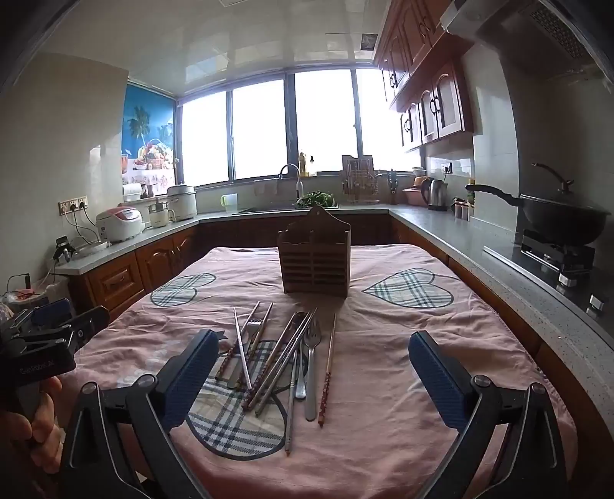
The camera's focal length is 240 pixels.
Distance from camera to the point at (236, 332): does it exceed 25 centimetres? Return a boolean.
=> true
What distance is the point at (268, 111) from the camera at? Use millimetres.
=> ~2064 millimetres
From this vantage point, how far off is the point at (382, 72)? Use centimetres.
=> ~158.8 centimetres
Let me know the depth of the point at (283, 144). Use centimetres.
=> ~216.7 centimetres
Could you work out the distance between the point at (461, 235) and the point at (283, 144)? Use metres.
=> ~1.984 metres
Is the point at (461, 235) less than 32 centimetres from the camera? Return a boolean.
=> false
